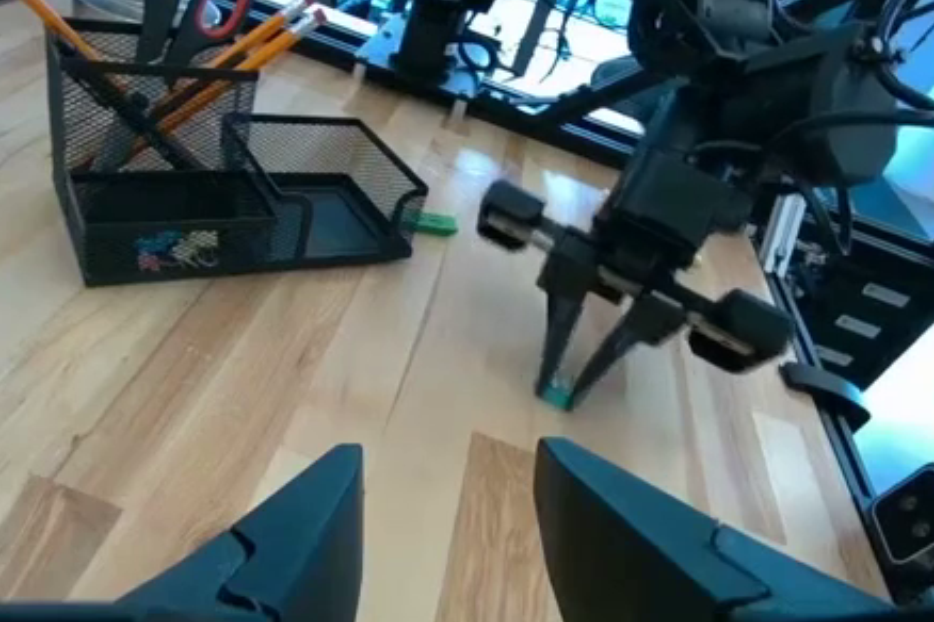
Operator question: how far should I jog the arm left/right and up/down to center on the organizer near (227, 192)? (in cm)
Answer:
left 11.3, then up 0.4
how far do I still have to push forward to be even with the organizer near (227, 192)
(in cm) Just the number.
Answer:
34.1
